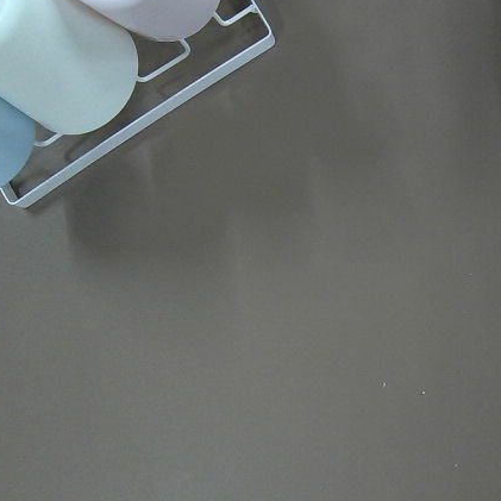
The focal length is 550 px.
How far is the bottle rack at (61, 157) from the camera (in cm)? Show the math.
Real size ≈ 23.2 cm
Edges: (18, 206), (255, 1)
Size in pixels = √((255 − 18)² + (206 − 1)²) = 313 px
Depth = focal length × real size / size in pixels = 550 × 23.2 / 313 = 40.8 cm
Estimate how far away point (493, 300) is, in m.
0.378
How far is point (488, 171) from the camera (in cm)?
38.5
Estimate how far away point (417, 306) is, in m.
0.382
